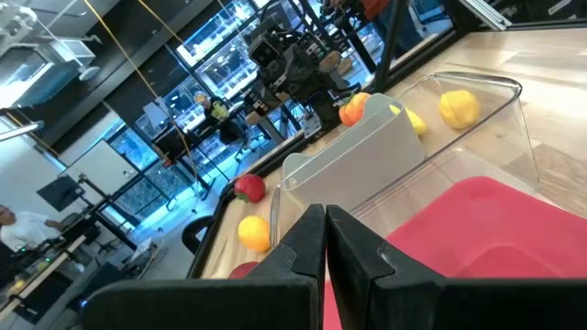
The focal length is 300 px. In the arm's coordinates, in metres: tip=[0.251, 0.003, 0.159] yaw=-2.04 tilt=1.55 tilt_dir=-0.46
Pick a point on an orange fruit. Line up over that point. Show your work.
Orange fruit: at (253, 225)
Spot straight below the gripper: below the image
Error right in the image ~ -0.181 m
Error up in the image ~ 0.310 m
Image right, in the arm's axes = (cos(yaw), sin(yaw)) = (cos(-2.04), sin(-2.04)) = (-0.452, -0.892)
Image up, in the arm's axes = (-sin(yaw), cos(yaw)) = (0.892, -0.452)
Move = error right * image right + error up * image up = -0.181 * (-0.452, -0.892) + 0.310 * (0.892, -0.452) = (0.358, 0.021) m
Target = tip + move = (0.251, 0.003) + (0.358, 0.021) = (0.609, 0.024) m
Length of the move = sqrt(0.358**2 + 0.021**2) = 0.359 m
Lined up already (within 0.02 m)? 0.359 >= 0.02, so no
